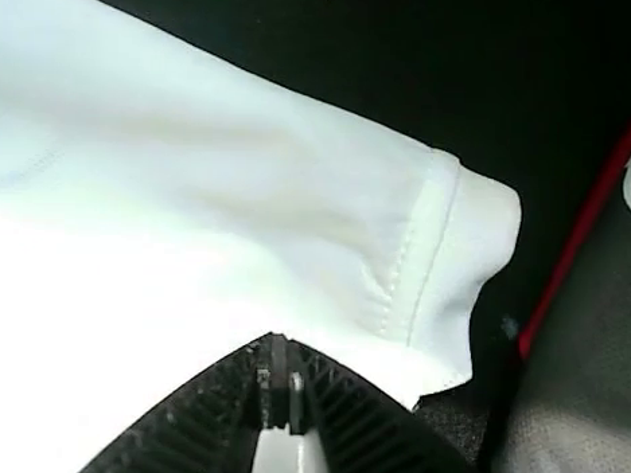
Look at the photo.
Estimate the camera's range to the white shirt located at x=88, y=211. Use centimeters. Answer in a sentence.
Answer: The camera is separated from the white shirt located at x=88, y=211 by 15.9 centimeters.
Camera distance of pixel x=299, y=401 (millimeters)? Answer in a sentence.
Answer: From the lens, pixel x=299, y=401 is about 114 millimeters away.
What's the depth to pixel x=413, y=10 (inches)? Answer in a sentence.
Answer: The distance between the lens and pixel x=413, y=10 is 6.9 inches.
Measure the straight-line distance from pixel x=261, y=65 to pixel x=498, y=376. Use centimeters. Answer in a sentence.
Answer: The distance from pixel x=261, y=65 to pixel x=498, y=376 is 12.3 centimeters.
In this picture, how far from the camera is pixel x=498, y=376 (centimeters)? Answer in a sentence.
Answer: The estimated depth of pixel x=498, y=376 from the camera is 19.9 centimeters.
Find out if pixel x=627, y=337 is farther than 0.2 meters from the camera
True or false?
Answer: False
